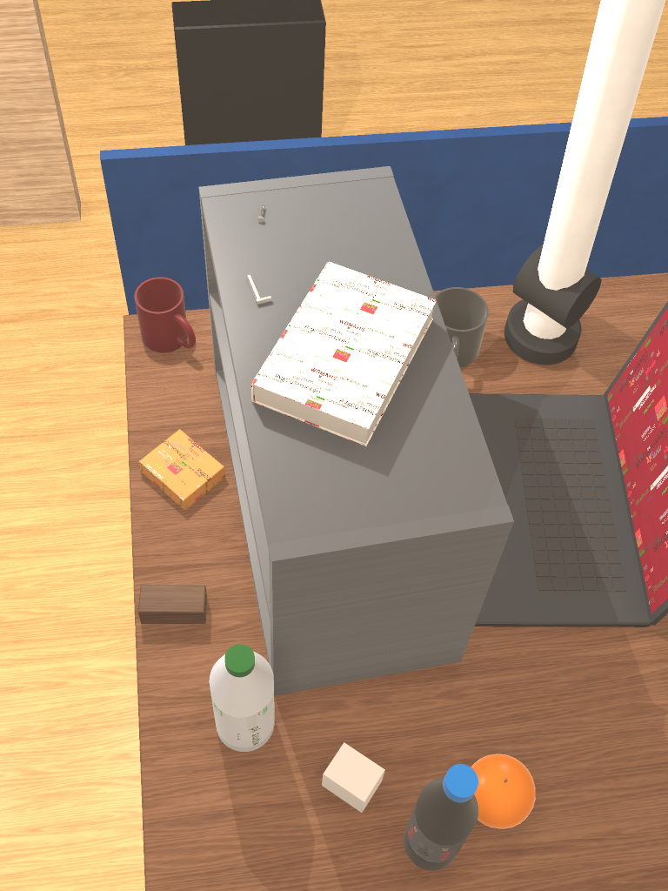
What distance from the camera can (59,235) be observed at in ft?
9.292

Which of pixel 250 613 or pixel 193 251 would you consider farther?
pixel 193 251

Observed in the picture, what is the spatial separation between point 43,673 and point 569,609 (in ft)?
4.169

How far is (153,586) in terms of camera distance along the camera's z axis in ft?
4.060

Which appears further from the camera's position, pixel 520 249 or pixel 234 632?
pixel 520 249

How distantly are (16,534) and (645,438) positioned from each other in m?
1.506

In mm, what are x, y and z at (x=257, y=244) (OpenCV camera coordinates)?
(-84, -223, 1142)

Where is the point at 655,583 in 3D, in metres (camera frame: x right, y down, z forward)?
(0.393, 0.169, 1.259)

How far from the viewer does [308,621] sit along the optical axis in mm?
1049

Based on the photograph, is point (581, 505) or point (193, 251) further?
point (193, 251)

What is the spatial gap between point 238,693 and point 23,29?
1889mm

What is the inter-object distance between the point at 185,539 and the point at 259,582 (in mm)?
120

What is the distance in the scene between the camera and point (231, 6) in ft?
8.459

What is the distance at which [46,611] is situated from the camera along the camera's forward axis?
221.1 centimetres

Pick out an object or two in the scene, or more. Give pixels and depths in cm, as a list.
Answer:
- laptop (584,499): 135.9 cm
- box (182,469): 134.2 cm

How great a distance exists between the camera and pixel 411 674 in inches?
48.28

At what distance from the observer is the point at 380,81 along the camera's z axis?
326.7cm

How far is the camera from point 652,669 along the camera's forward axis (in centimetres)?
124.3
